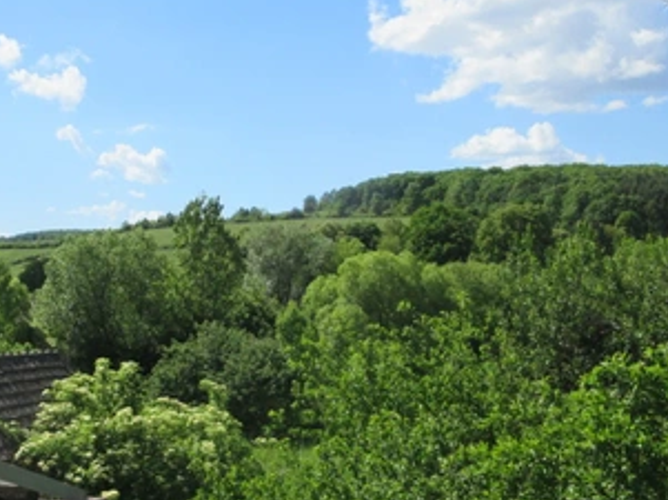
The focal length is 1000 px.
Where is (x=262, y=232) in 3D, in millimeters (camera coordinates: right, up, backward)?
(-5542, 1343, -76610)

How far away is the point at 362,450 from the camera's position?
29.6 ft

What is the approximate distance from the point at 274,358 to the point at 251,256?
40.5 metres

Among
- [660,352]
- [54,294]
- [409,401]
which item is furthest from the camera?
[54,294]

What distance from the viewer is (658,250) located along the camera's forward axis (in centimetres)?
2672

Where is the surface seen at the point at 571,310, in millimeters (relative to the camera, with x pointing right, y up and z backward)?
(4681, -1210, -20534)

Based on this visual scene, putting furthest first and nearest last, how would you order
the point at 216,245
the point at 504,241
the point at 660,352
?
1. the point at 504,241
2. the point at 216,245
3. the point at 660,352

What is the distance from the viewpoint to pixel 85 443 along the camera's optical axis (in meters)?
17.1

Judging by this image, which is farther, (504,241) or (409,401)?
(504,241)

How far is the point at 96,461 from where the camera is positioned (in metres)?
16.8

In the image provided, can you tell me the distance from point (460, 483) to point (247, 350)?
27.5 meters

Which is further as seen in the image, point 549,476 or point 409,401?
point 409,401

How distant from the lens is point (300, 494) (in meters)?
8.64

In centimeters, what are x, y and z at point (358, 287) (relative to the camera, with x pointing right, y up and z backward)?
(125, -210, -5534)

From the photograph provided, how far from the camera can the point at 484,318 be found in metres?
18.0

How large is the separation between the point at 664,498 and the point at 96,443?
1266 cm

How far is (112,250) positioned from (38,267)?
36.0m

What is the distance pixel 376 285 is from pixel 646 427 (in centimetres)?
4873

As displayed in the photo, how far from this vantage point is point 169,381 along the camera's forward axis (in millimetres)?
33814

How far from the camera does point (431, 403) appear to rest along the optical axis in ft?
32.5

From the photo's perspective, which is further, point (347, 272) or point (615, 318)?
point (347, 272)

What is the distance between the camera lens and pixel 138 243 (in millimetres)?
46511

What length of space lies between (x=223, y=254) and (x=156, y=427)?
3394cm
